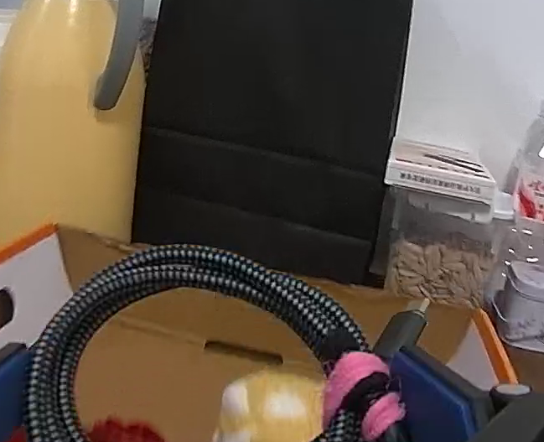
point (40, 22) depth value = 47.8cm
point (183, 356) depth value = 44.3cm
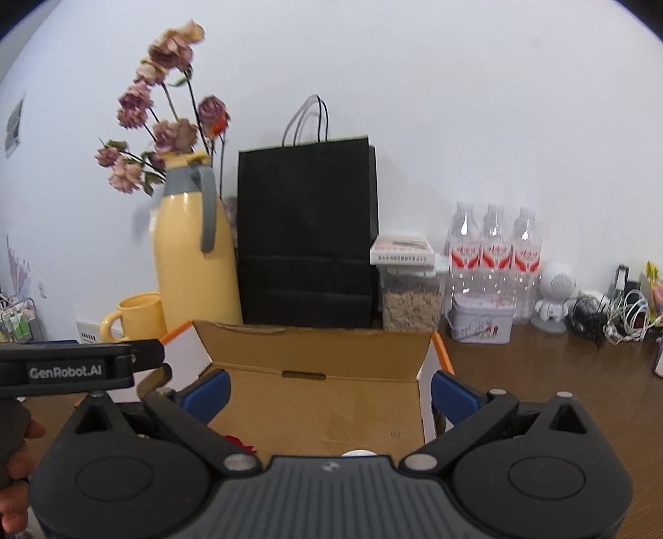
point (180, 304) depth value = 44.5cm
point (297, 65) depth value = 51.7cm
